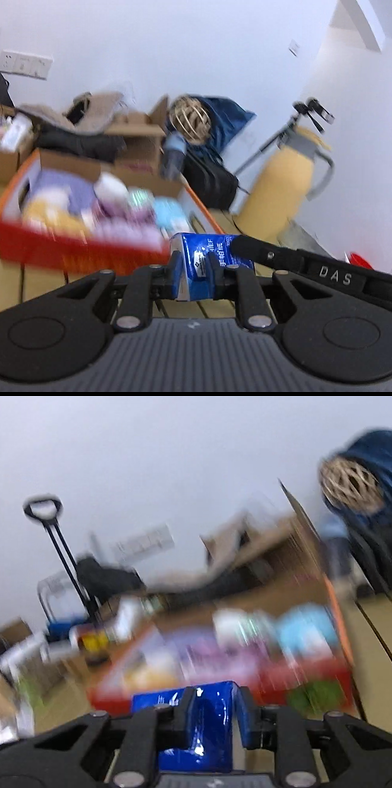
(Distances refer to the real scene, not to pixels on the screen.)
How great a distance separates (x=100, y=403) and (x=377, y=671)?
1.267 meters

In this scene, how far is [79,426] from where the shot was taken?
102.3 cm

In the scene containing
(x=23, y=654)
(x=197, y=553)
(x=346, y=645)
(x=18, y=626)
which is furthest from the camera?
(x=18, y=626)

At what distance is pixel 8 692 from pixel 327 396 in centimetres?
131.3

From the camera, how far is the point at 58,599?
1.325 metres

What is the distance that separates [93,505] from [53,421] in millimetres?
475

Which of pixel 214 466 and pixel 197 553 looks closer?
pixel 214 466

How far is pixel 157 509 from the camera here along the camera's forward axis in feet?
3.546

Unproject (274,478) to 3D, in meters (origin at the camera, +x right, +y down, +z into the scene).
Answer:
(0.265, -0.402, 0.943)

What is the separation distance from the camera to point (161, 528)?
43.47 inches

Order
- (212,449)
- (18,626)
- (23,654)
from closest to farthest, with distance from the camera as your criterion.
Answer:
(23,654)
(212,449)
(18,626)

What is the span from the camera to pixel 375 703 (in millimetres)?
243

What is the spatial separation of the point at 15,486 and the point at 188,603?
118.1 cm

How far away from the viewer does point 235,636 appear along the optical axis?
40.7 centimetres

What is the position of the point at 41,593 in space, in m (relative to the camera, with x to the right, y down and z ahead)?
(-0.774, -0.010, 1.327)

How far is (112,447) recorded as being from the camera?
103.2 cm

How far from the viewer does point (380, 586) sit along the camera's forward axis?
1.434 feet

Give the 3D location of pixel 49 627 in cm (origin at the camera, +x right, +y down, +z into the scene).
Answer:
(-67.6, 14.6, 122.7)

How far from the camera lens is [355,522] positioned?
665 mm

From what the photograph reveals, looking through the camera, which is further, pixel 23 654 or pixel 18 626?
pixel 18 626

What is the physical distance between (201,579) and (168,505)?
20.83 inches

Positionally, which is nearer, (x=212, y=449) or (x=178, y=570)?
(x=212, y=449)

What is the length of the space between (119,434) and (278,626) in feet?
3.273
